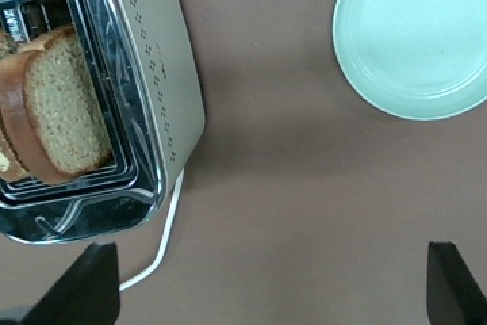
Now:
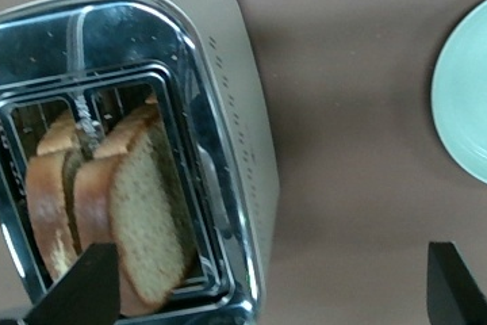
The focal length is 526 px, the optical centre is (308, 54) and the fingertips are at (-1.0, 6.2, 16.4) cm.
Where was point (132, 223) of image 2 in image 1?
[47, 105]
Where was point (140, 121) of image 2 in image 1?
[60, 30]
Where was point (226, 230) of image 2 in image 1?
[131, 121]
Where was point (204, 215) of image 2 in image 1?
[113, 109]
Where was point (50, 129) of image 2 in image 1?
out of view
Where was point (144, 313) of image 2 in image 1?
[58, 182]
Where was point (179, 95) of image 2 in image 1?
[88, 5]
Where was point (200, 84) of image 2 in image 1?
out of view
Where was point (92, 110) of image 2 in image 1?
[19, 19]
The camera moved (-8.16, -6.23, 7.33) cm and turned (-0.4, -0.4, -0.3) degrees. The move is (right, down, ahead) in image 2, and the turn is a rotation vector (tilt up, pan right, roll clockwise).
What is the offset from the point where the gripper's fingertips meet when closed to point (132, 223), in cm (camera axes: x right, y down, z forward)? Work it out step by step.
Match in image 1: (47, 105)
Lens distortion: small
With the camera's turn undone = (47, 105) rotated by (0.4, 0.4, 0.3) degrees = (51, 100)
Parallax in y = 100 - 223 = -123 px
Pixels from centre = 100 - 54 = 46 px
Depth = (focal length · move down - pixels from centre · move ahead) / parallax = (526 · (-6.23) - 46 · 7.33) / (-123) = (-3276.98 - 337.18) / (-123) = -3614.16 / (-123) = 29.4 cm
Right of the camera = (x - centre x) · depth / focal length = (132 - 308) · 29.4 / 526 = -9.8 cm
Down from the camera = (y - centre y) · depth / focal length = (223 - 54) · 29.4 / 526 = 9.4 cm
From the fingertips = (right, down, depth) - fingertips = (-9.8, 9.4, 29.4) - (-1.0, 6.2, 16.4) = (-8.8, 3.2, 13.0) cm
Between the fingers? no
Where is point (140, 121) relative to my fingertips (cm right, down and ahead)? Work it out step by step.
Match in image 1: (60, 30)
Lens distortion: small
With the camera's turn undone = (60, 30) rotated by (0.4, 0.4, 0.3) degrees = (65, 25)
Parallax in y = 25 - 121 = -96 px
Pixels from centre = 25 - 54 = -29 px
Depth = (focal length · move down - pixels from centre · move ahead) / parallax = (526 · (-6.23) - (-29) · 7.33) / (-96) = (-3276.98 - (-212.57)) / (-96) = -3064.41 / (-96) = 31.9 cm
Right of the camera = (x - centre x) · depth / focal length = (140 - 308) · 31.9 / 526 = -10.2 cm
Down from the camera = (y - centre y) · depth / focal length = (121 - 54) · 31.9 / 526 = 4.1 cm
From the fingertips = (right, down, depth) - fingertips = (-10.2, 4.1, 31.9) - (-1.0, 6.2, 16.4) = (-9.2, -2.1, 15.5) cm
Between the fingers? no
